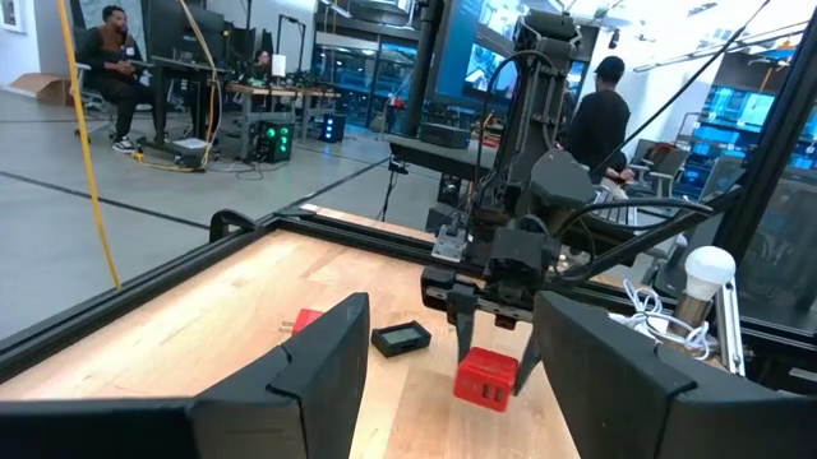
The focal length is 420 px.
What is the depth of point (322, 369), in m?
0.068
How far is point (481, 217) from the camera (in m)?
0.685
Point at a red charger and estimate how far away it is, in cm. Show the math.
Position in the image: (487, 371)
Edges: (459, 369), (512, 387)
Apparent size = √((512 - 459)² + (387 - 369)²) = 56 px
Physical size ≈ 4.4 cm
Distance from the camera = focal length · physical size / apparent size = 420 · 4.4 / 56 = 33.0 cm
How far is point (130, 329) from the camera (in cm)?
40.6
